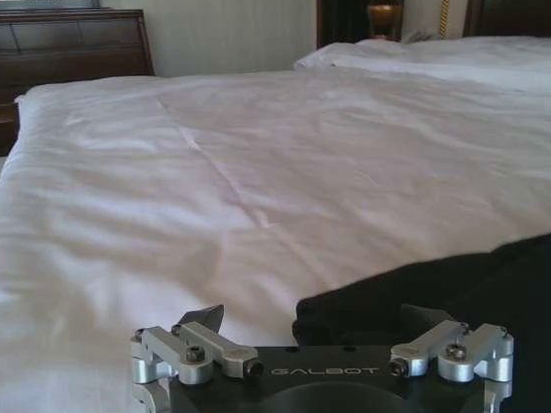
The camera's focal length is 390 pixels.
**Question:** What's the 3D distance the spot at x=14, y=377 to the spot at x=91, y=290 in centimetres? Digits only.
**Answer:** 8.7

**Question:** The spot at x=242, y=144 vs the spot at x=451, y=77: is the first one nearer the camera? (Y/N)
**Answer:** Y

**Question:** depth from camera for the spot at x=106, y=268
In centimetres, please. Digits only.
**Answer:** 33.9

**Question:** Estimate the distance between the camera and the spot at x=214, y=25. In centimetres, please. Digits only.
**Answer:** 329.4

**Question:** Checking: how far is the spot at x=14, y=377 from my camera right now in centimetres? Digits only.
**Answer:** 23.1

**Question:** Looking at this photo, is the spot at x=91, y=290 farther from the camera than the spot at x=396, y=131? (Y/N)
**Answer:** N

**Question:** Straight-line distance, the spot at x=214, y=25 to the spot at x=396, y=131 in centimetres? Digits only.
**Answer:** 302.2

